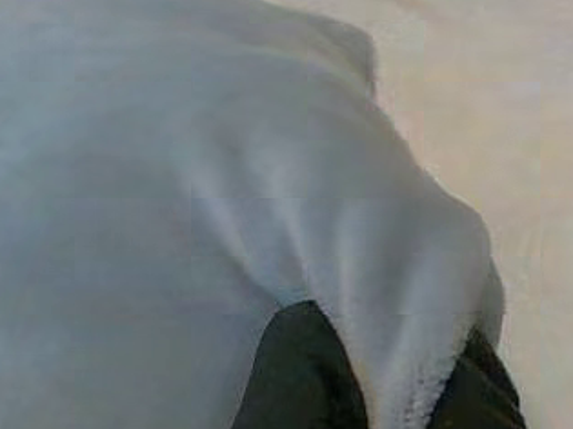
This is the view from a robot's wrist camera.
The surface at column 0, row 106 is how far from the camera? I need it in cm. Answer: Roughly 13.0 cm
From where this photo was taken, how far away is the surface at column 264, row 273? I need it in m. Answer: Roughly 0.097 m
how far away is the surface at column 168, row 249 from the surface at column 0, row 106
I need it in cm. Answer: Roughly 4.6 cm
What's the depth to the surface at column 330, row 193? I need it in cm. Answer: Roughly 9.8 cm
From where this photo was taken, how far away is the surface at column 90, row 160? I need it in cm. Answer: Roughly 11.7 cm
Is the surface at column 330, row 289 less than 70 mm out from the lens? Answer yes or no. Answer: No
